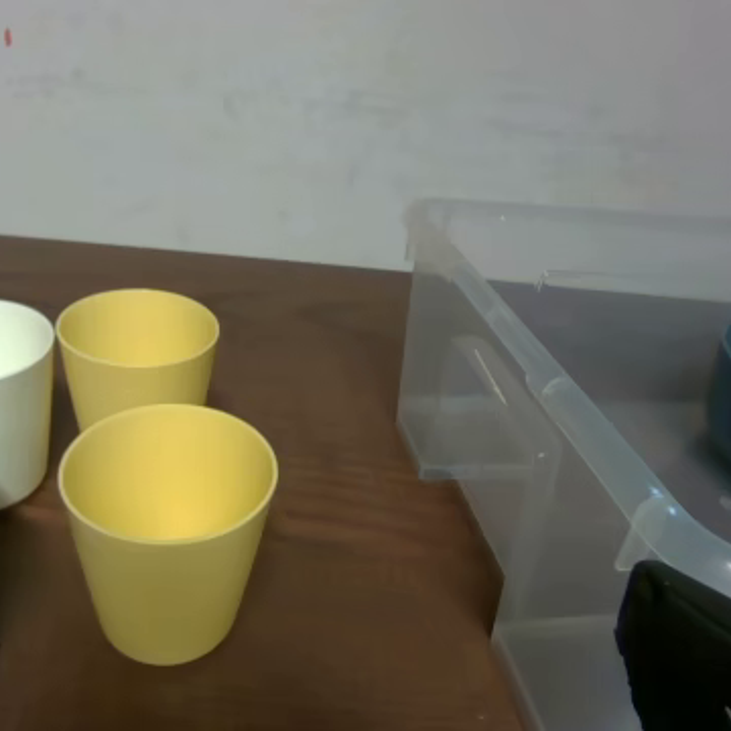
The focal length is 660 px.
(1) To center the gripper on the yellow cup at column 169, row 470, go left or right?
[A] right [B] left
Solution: [B]
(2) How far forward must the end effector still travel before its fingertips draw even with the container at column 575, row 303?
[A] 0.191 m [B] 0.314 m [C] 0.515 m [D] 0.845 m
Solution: [B]
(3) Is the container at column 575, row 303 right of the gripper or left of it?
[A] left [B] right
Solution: [B]
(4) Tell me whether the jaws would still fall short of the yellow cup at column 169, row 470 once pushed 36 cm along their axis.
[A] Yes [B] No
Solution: [B]
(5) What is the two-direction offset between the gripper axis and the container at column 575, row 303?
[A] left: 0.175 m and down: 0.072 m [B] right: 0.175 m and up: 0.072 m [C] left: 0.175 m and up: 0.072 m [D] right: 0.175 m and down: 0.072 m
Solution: [D]
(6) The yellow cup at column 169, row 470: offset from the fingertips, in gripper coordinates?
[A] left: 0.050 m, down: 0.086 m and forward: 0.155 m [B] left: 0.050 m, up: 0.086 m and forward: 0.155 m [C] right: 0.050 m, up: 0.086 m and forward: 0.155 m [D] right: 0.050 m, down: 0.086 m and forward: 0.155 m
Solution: [A]
